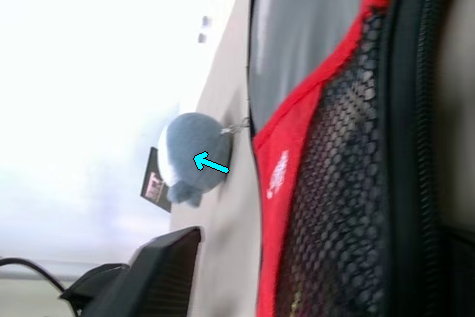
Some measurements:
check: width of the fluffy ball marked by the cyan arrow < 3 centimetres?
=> no
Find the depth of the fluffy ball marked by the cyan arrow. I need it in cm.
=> 32.3 centimetres
